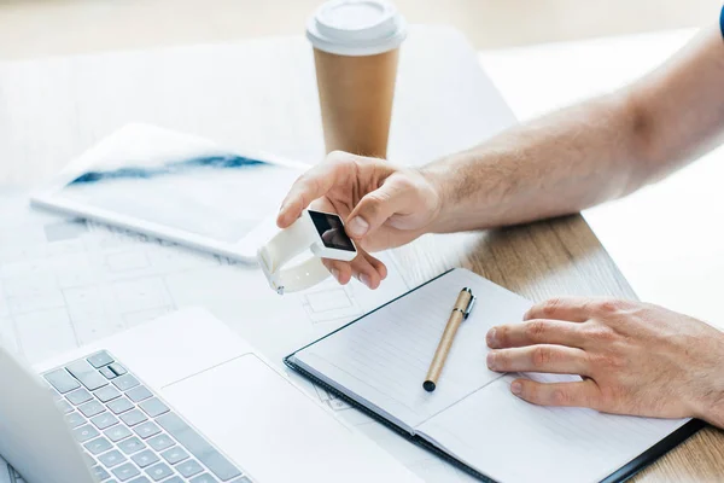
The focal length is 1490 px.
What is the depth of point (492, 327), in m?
1.180
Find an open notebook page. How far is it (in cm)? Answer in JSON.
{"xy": [410, 349], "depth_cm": 117.5}
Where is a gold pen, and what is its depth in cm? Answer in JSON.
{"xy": [449, 337], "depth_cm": 117.6}
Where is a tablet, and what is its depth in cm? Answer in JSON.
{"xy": [175, 190], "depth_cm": 136.7}
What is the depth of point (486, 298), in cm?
123.5
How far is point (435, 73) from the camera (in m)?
1.595
